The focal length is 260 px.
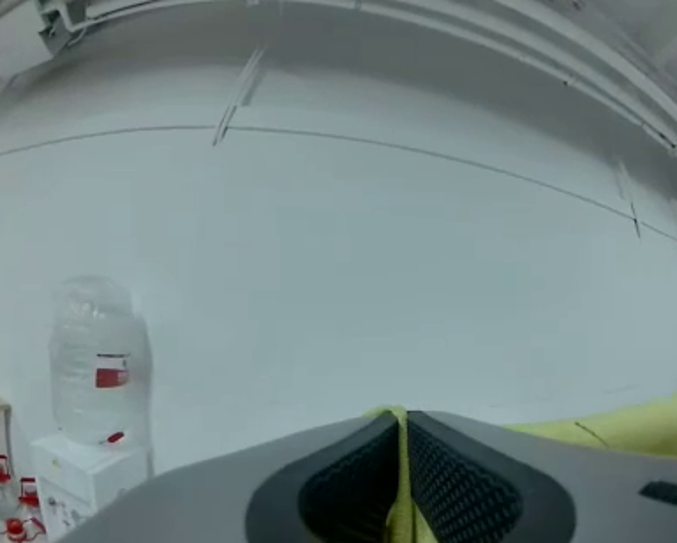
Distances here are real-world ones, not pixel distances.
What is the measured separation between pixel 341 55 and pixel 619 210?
2014 millimetres

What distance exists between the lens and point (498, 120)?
127.2 cm

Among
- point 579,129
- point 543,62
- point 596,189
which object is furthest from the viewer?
point 579,129

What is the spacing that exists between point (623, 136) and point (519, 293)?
88.03 inches

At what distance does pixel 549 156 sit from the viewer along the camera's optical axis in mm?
1229

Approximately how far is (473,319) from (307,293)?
628mm

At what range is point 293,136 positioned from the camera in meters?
1.13

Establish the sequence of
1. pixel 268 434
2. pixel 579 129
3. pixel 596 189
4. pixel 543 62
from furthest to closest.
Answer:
1. pixel 579 129
2. pixel 596 189
3. pixel 543 62
4. pixel 268 434

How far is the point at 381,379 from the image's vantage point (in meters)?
0.85

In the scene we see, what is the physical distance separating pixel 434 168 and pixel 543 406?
115.2 centimetres

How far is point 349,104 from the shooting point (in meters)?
1.23

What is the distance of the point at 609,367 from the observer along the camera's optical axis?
844 millimetres

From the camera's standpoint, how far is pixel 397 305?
3.036 ft

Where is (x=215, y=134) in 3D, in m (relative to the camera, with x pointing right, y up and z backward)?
(-0.566, 0.610, -1.123)

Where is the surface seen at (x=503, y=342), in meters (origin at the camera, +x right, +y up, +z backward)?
(0.638, -0.281, -0.888)

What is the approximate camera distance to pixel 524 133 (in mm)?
1264

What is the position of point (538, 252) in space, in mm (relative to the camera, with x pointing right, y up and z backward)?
(909, 97, -1005)

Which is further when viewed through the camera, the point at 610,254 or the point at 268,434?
the point at 610,254

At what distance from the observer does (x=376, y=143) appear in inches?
44.47

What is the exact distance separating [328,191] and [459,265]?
23.51 inches

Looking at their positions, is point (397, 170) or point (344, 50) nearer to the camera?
point (397, 170)

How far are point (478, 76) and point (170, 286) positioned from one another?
206.7 centimetres

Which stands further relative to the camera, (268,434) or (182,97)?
(182,97)
